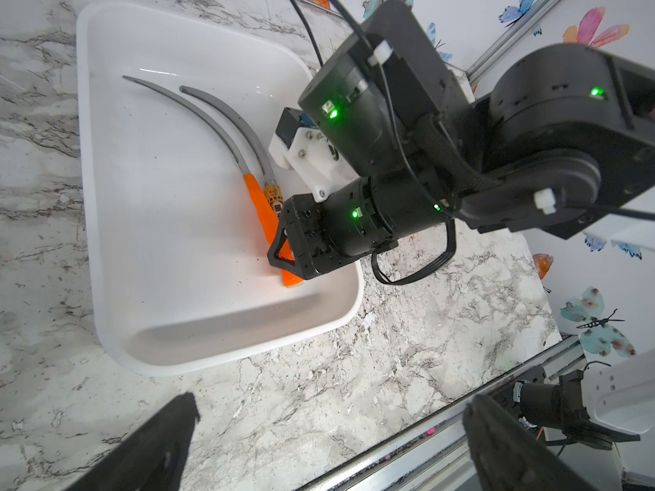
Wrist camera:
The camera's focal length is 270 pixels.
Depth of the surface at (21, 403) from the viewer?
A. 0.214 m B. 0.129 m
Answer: A. 0.214 m
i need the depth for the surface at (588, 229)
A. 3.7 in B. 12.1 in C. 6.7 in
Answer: C. 6.7 in
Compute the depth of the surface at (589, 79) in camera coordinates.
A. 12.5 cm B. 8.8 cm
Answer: A. 12.5 cm
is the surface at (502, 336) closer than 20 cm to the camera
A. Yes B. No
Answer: B. No
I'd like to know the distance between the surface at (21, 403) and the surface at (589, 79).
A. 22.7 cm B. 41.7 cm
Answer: B. 41.7 cm
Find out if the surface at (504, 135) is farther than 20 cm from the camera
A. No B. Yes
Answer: A. No
